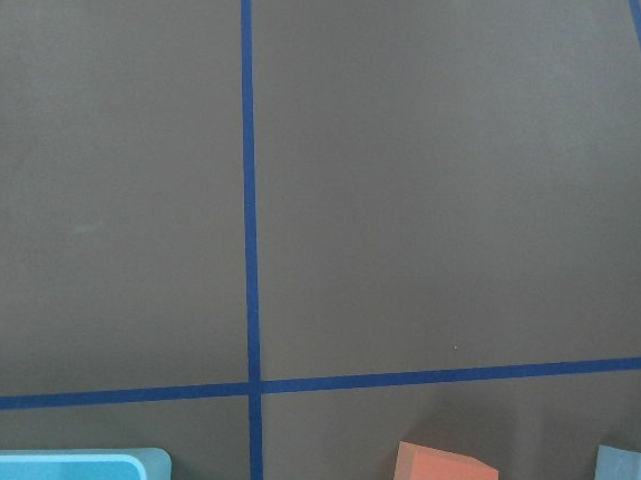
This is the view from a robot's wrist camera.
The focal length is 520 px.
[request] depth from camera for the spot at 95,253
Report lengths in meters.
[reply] 0.446 m
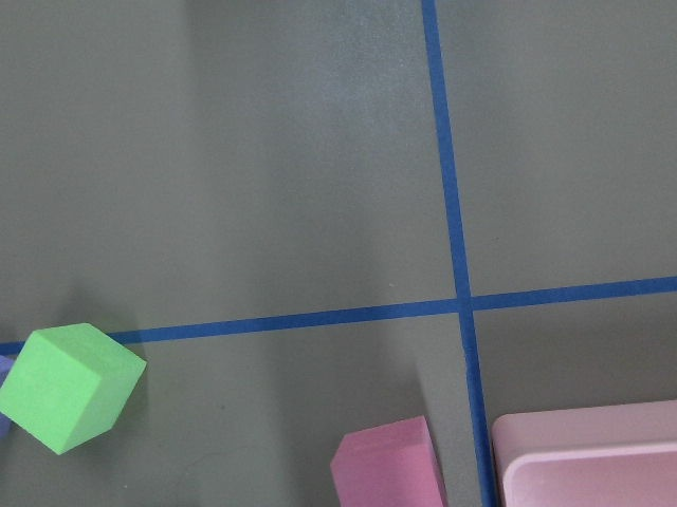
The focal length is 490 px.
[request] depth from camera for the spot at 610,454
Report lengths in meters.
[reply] 0.231 m
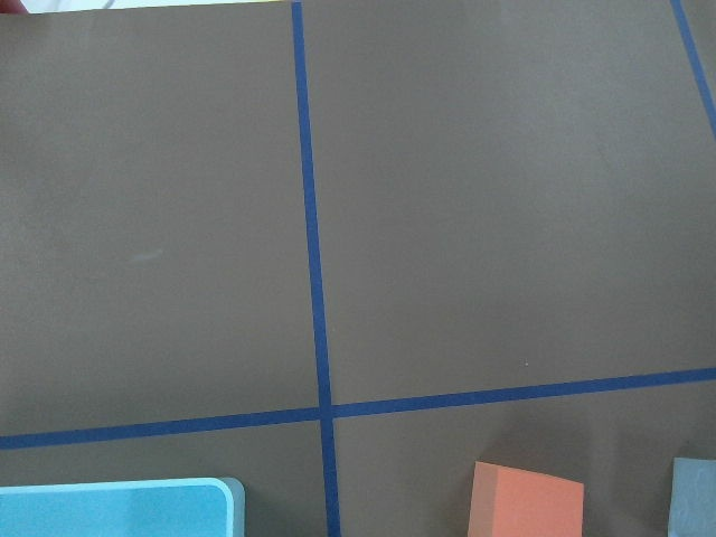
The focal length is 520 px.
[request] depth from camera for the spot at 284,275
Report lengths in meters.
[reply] 0.446 m
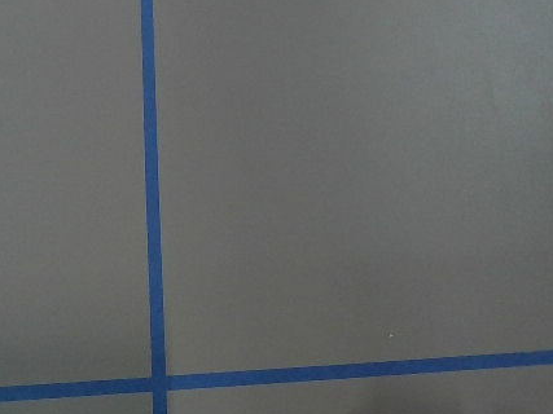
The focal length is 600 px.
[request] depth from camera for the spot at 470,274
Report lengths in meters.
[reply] 0.467 m
